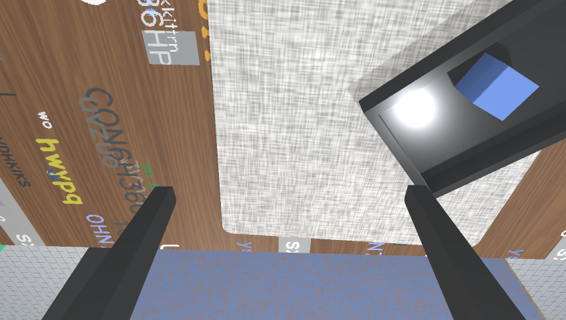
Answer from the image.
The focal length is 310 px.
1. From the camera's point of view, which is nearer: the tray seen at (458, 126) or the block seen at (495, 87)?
The block
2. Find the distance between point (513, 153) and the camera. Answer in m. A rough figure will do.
0.25 m
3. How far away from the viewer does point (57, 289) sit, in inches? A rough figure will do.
75 in
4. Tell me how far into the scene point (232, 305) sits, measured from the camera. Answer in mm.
625 mm
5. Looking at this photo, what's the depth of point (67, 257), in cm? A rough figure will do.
171 cm
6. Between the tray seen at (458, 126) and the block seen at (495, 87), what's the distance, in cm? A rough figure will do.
6 cm
